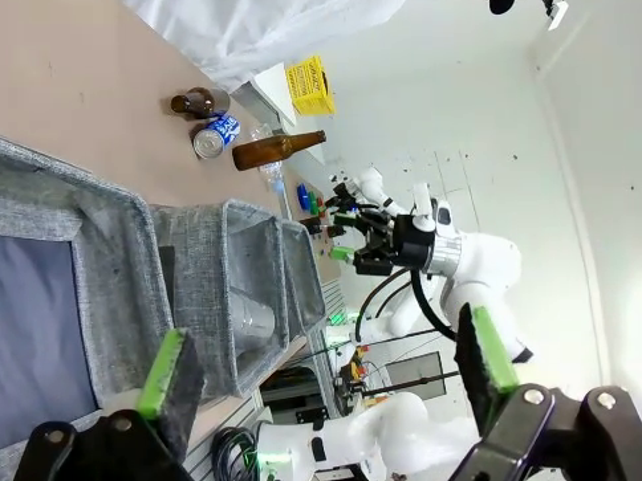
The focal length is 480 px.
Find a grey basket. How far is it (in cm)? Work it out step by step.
Location: (218, 247)
Endpoints: (215, 205), (232, 394)
Span in the image = sqrt((232 - 215)**2 + (394 - 205)**2) = 190 px
Actual span ~ 20.0 cm
Distance from the camera = focal length * actual span / span in the image = 480 * 20.0 / 190 = 50.5 cm
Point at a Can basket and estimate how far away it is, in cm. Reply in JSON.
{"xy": [307, 77], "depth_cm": 248.8}
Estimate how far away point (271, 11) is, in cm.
83.0
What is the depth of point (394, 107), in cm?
404.0
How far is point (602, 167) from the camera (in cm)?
291.2
